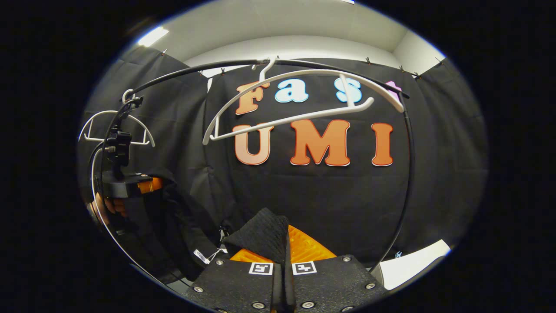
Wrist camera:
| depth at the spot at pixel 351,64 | 74.9 centimeters |
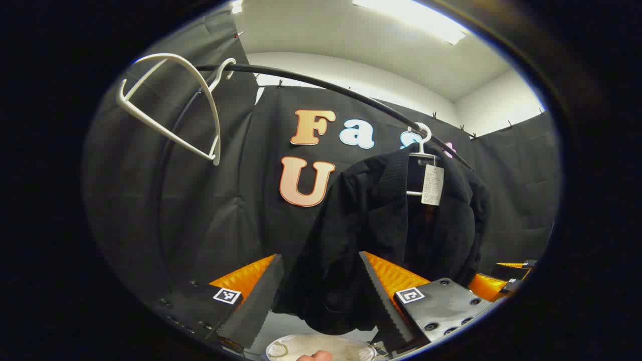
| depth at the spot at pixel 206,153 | 60.8 centimeters |
